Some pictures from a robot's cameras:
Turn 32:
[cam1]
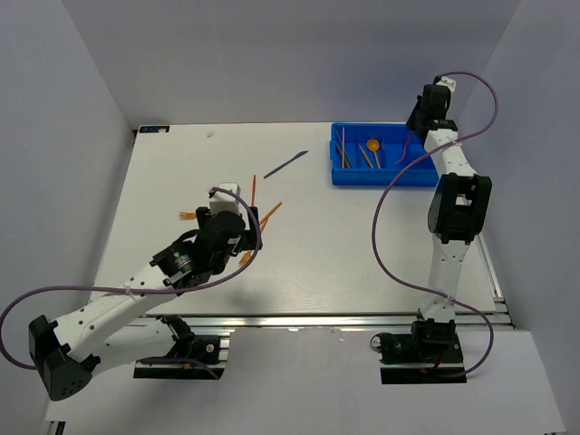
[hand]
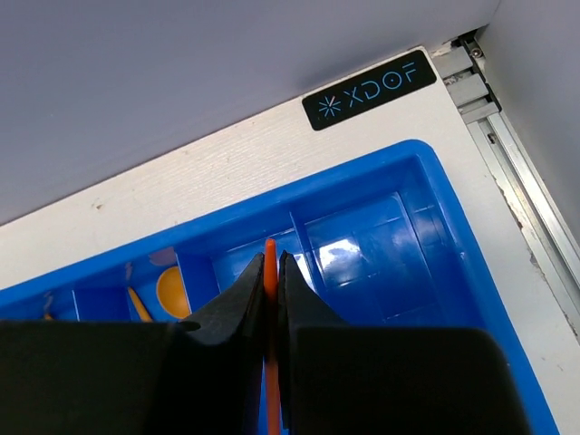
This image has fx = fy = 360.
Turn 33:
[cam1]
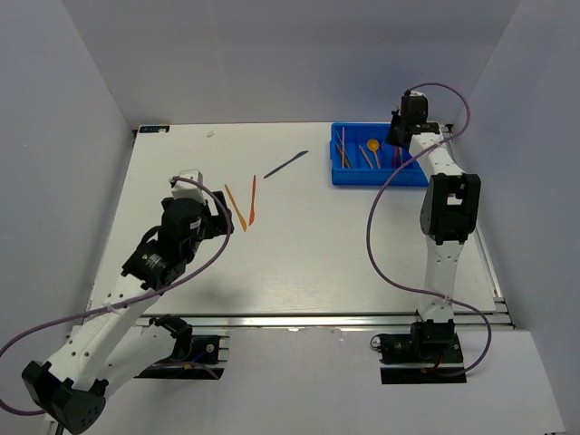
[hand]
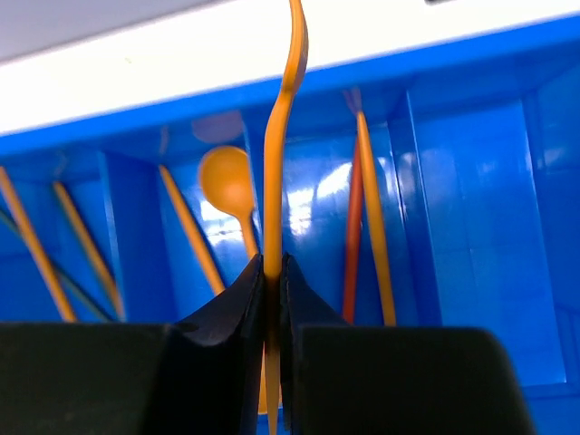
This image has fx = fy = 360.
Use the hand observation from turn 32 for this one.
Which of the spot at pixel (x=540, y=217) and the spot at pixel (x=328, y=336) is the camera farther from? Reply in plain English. Looking at the spot at pixel (x=540, y=217) and the spot at pixel (x=328, y=336), the one further back is the spot at pixel (x=540, y=217).
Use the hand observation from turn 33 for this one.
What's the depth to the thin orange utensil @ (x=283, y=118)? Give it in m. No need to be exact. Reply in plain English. Along the camera's viewing axis, the thin orange utensil @ (x=283, y=118) is 0.12 meters out.
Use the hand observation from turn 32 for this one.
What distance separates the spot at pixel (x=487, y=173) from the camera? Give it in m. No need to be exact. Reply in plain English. The spot at pixel (x=487, y=173) appears at a camera distance of 0.28 meters.
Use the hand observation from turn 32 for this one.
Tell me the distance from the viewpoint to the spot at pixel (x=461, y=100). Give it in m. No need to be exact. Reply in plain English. Seen from the camera, the spot at pixel (x=461, y=100) lies at a depth of 0.31 meters.
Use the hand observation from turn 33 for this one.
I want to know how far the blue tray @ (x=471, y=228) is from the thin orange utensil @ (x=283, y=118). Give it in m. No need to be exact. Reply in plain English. Straight-line distance, the blue tray @ (x=471, y=228) to the thin orange utensil @ (x=283, y=118): 0.16 meters.
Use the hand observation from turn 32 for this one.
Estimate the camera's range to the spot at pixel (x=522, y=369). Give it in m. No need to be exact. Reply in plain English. From the lens, the spot at pixel (x=522, y=369) is about 0.18 meters away.
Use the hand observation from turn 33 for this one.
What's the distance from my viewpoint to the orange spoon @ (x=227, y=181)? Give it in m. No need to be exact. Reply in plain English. The orange spoon @ (x=227, y=181) has a depth from the camera of 0.23 meters.
